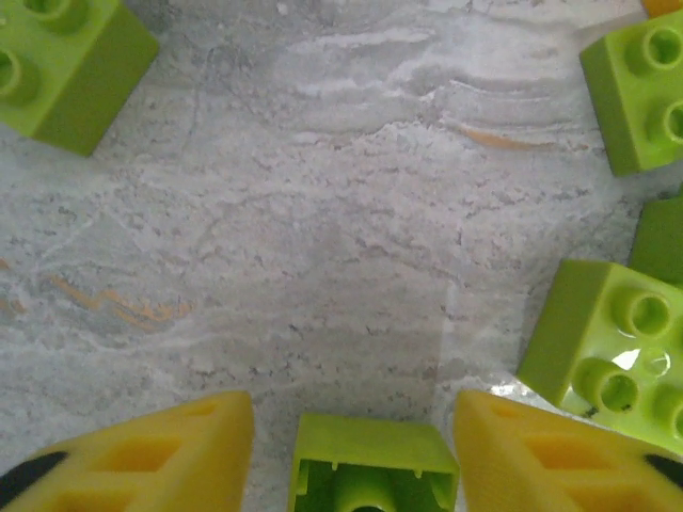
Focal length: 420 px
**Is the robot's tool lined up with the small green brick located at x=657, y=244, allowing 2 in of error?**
no

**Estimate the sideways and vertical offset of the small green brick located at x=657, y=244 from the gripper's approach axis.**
The gripper should go 6.9 cm to the right and 3.4 cm up.

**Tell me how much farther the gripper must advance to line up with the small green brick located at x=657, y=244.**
1.8 cm along the approach axis.

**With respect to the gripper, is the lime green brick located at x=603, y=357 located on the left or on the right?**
The lime green brick located at x=603, y=357? right.

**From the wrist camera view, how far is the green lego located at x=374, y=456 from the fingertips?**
About 1.3 cm straight-line.

